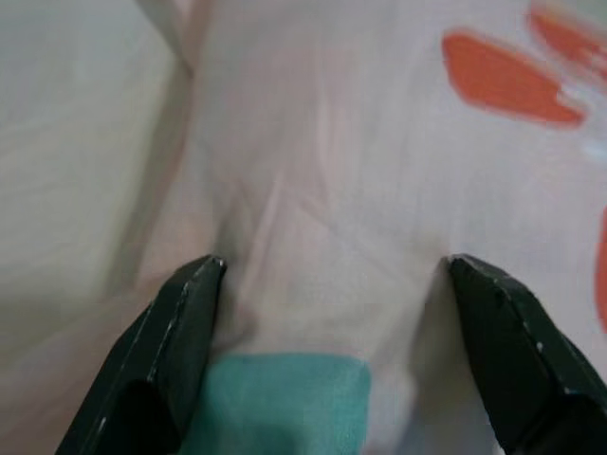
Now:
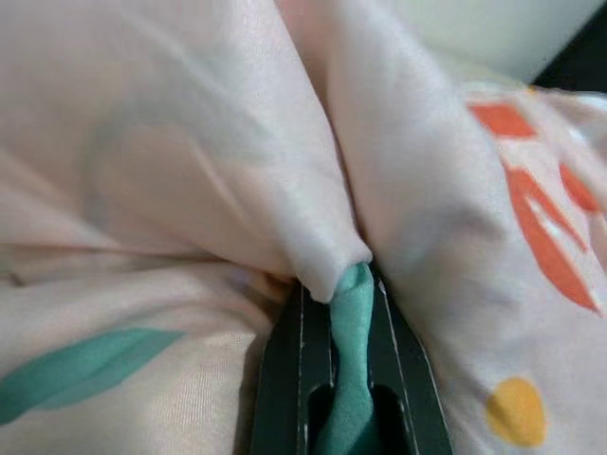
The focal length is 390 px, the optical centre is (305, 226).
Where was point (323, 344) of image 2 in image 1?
moved
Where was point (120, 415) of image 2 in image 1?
out of view
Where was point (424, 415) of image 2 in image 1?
on the gripper
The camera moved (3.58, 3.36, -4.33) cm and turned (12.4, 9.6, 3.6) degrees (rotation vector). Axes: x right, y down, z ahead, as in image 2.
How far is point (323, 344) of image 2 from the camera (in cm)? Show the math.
Match in image 1: it moved, so can't triangulate
Depth by eye ≈ 7.4 cm
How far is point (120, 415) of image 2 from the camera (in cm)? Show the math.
Match in image 1: out of view, so can't triangulate
Depth by eye ≈ 6.3 cm
